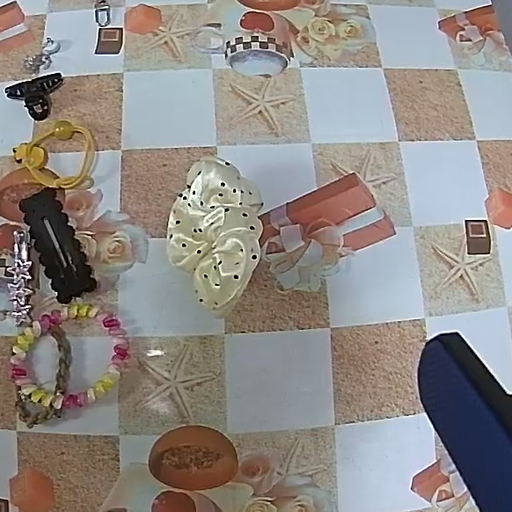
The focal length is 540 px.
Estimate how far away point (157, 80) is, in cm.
39.4
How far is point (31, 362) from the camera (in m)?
0.322
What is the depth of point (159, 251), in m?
0.347
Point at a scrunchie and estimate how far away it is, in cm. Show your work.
Pixel: (214, 217)
Edges: (192, 281), (242, 176)
Apparent size = sqrt((242 - 192)**2 + (281 - 176)**2) = 116 px
True size ~ 6.8 cm
Distance = focal length * true size / apparent size = 540 * 6.8 / 116 = 31.7 cm
